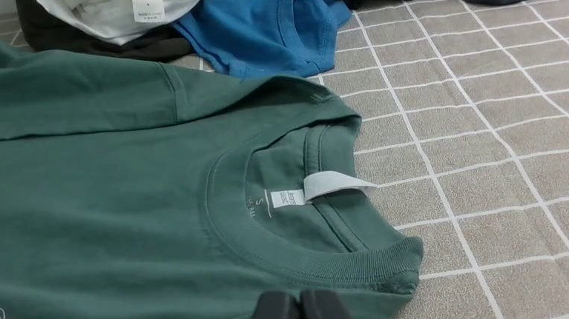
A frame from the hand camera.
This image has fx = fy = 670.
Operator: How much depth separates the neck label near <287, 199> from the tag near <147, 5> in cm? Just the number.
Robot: 17.9
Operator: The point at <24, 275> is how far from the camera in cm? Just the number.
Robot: 38.3
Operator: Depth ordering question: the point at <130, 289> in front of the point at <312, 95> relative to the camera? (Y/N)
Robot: Y
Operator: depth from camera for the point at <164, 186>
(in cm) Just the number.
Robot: 44.4
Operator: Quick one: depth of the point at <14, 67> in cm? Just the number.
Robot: 53.8
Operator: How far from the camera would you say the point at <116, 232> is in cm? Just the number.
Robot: 40.6
